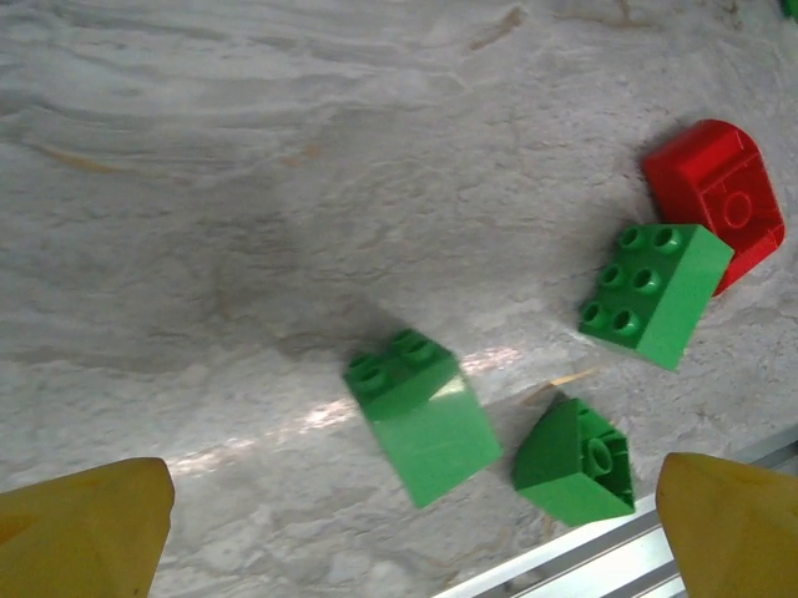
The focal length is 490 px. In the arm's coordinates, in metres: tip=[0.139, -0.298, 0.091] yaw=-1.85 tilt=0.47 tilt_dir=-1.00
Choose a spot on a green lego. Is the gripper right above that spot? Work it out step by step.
Green lego: pixel (417, 399)
Going straight down, the gripper lands at: (357, 406)
Gap right in the picture ~ 0.017 m
Gap up in the picture ~ 0.002 m
Picture right, in the arm's axes = (cos(yaw), sin(yaw)) = (cos(-1.85), sin(-1.85)) = (-0.276, -0.961)
Picture up, in the arm's axes = (-sin(yaw), cos(yaw)) = (0.961, -0.276)
Move = gap right * picture right + gap up * picture up = 0.017 * (-0.276, -0.961) + 0.002 * (0.961, -0.276) = (-0.003, -0.017) m
New position = tip + move = (0.139, -0.298) + (-0.003, -0.017) = (0.136, -0.315) m
Length of the move = sqrt((-0.003)**2 + (-0.017)**2) = 0.017 m
Lined up (within 0.02 m)? 0.017 < 0.02, so yes
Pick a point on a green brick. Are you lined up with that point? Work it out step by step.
Green brick: pixel (571, 472)
Going straight down, the gripper lands at: (357, 406)
Gap right in the picture ~ 0.073 m
Gap up in the picture ~ -0.030 m
Picture right, in the arm's axes = (cos(yaw), sin(yaw)) = (cos(-1.85), sin(-1.85)) = (-0.276, -0.961)
Picture up, in the arm's axes = (-sin(yaw), cos(yaw)) = (0.961, -0.276)
Move = gap right * picture right + gap up * picture up = 0.073 * (-0.276, -0.961) + (-0.030) * (0.961, -0.276) = (-0.049, -0.062) m
New position = tip + move = (0.139, -0.298) + (-0.049, -0.062) = (0.090, -0.360) m
Length of the move = sqrt((-0.049)**2 + (-0.062)**2) = 0.079 m
Lined up (within 0.02 m)? 0.079 >= 0.02, so no
